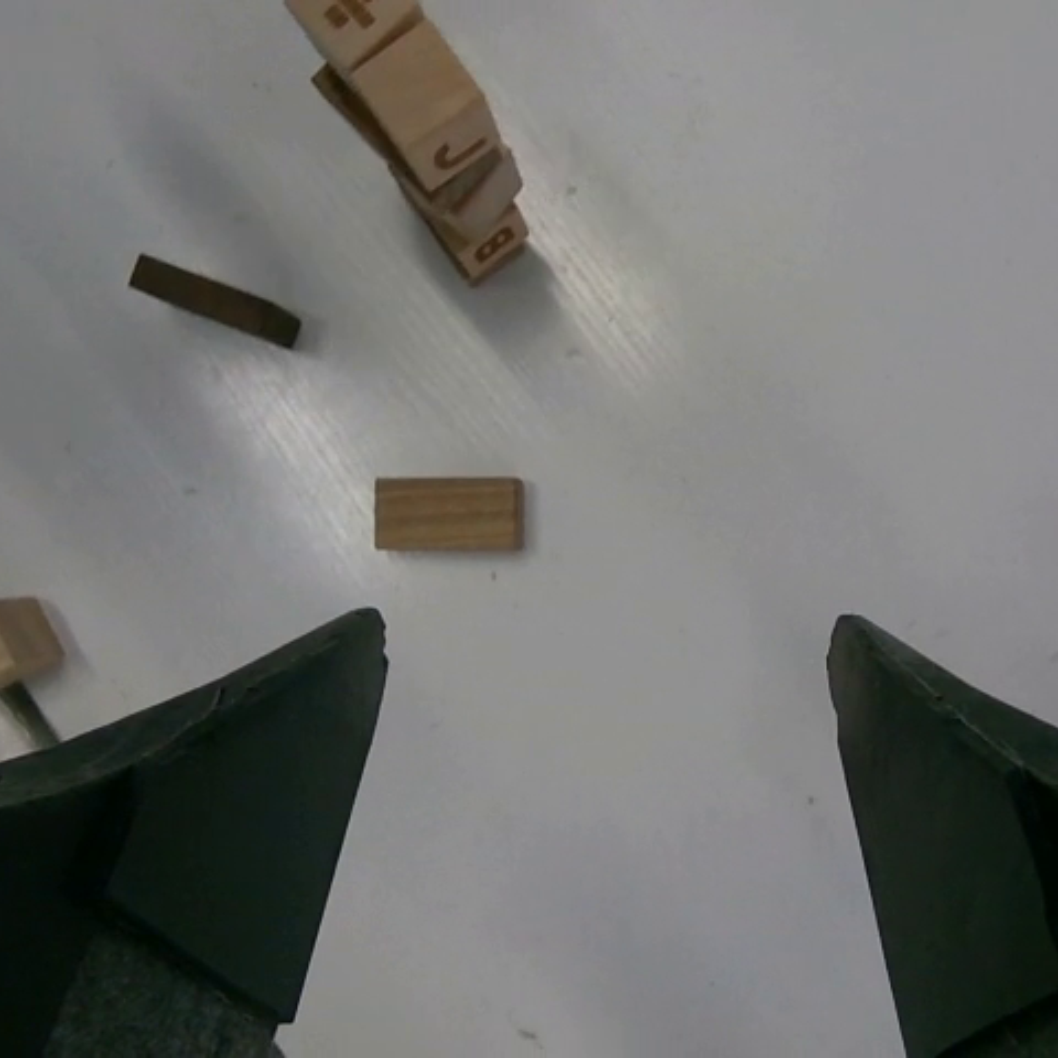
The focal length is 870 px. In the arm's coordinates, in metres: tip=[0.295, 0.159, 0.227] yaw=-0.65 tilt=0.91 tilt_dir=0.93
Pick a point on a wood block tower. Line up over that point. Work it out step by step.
Wood block tower: pixel (393, 78)
Going straight down, the gripper lands at: (637, 588)
Error right in the image ≈ -0.068 m
Error up in the image ≈ 0.153 m
Image right, in the arm's axes = (cos(yaw), sin(yaw)) = (cos(-0.65), sin(-0.65)) = (0.796, -0.605)
Image up, in the arm's axes = (-sin(yaw), cos(yaw)) = (0.605, 0.796)
Move = error right × image right + error up × image up = -0.068 × (0.796, -0.605) + 0.153 × (0.605, 0.796) = (0.038, 0.163) m
New position = tip + move = (0.295, 0.159) + (0.038, 0.163) = (0.333, 0.322) m
Distance to move = √(0.038² + 0.163²) = 0.167 m
Lined up to begin with (within 0.02 m)? 0.167 ≥ 0.02, so no
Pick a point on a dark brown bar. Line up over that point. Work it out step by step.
Dark brown bar: pixel (188, 292)
Going straight down, the gripper lands at: (637, 588)
Error right in the image ≈ -0.180 m
Error up in the image ≈ 0.119 m
Image right, in the arm's axes = (cos(yaw), sin(yaw)) = (cos(-0.65), sin(-0.65)) = (0.796, -0.605)
Image up, in the arm's axes = (-sin(yaw), cos(yaw)) = (0.605, 0.796)
Move = error right × image right + error up × image up = -0.180 × (0.796, -0.605) + 0.119 × (0.605, 0.796) = (-0.071, 0.204) m
New position = tip + move = (0.295, 0.159) + (-0.071, 0.204) = (0.224, 0.363) m
Distance to move = √((-0.071)² + 0.204²) = 0.216 m
Lined up to begin with (within 0.02 m)? 0.216 ≥ 0.02, so no
